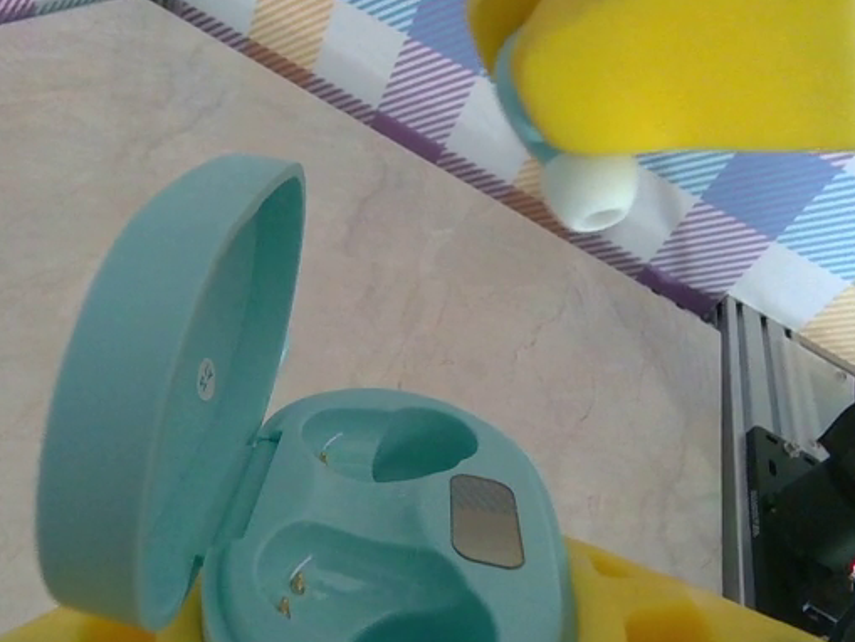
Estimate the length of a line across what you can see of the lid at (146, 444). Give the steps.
Physical size ≈ 4.7 cm
Endpoints: (96, 612), (233, 155)
Size in pixels = √((233 − 96)² + (612 − 155)²) = 477 px
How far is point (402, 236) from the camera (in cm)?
56.9
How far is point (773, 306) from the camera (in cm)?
71.2
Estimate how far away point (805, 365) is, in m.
0.675
